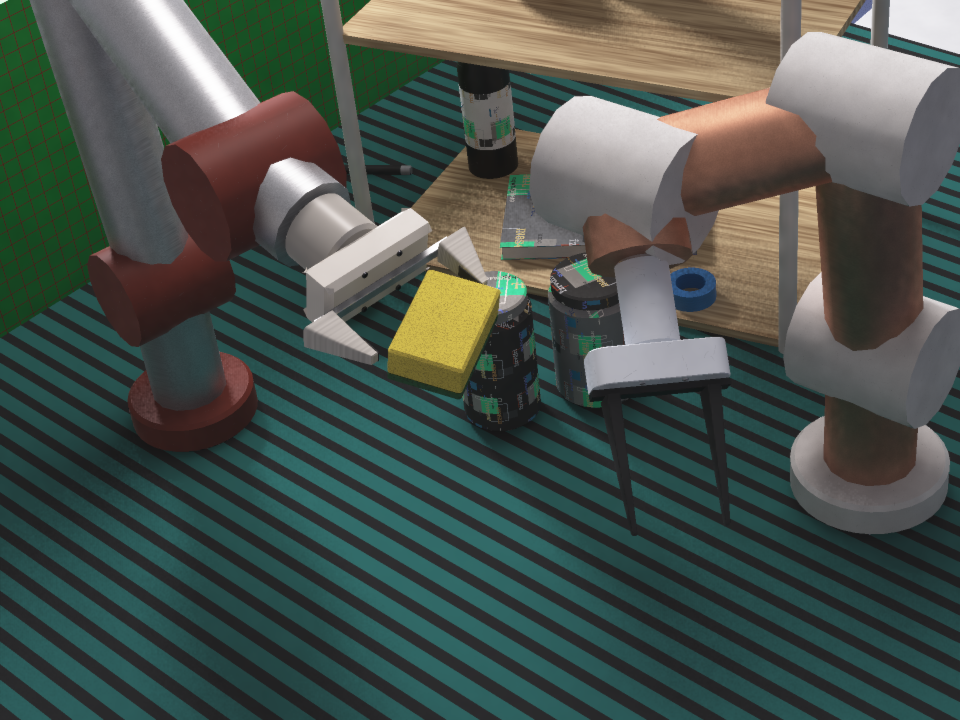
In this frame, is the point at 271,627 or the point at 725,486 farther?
the point at 271,627

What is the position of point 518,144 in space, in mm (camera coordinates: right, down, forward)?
(47, -263, 2175)

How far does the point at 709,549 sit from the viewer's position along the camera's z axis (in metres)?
1.615

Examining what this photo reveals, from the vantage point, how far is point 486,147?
6.867 feet

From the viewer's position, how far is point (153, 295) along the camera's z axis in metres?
1.682

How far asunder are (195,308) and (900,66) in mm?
722

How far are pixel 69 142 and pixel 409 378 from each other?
93.8cm

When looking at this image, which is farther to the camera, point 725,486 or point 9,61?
point 9,61

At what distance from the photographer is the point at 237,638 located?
1.586 metres

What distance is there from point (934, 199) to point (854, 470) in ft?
1.729

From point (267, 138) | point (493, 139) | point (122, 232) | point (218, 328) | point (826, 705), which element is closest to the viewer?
point (267, 138)

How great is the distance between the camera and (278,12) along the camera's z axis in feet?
7.342

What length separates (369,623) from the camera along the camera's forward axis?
158.4 centimetres

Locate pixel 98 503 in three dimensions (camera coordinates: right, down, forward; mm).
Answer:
(-373, 140, 1746)

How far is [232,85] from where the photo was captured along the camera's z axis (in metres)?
1.388

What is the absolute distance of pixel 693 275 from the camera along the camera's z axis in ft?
6.235

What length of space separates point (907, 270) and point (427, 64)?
1165 mm
